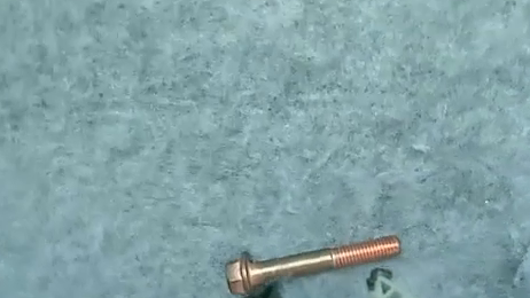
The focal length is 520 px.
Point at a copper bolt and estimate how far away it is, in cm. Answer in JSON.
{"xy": [247, 273], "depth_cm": 22.8}
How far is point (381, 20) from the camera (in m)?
0.194
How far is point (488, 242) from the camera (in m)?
0.222
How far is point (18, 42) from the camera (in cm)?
20.2
